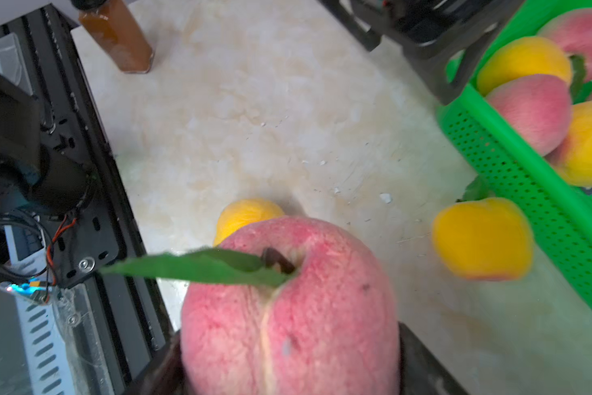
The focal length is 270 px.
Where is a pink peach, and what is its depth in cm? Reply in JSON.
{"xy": [288, 331], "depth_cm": 7.0}
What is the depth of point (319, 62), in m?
0.375
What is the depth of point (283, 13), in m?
0.406
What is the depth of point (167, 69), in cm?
38.5
